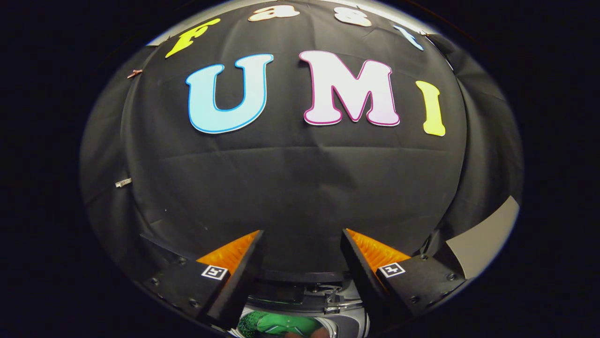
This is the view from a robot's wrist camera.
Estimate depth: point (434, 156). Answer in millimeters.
approximately 476 mm
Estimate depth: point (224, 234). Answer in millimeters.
approximately 529 mm
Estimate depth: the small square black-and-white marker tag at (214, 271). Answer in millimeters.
approximately 63 mm
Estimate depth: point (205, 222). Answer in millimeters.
approximately 506 mm
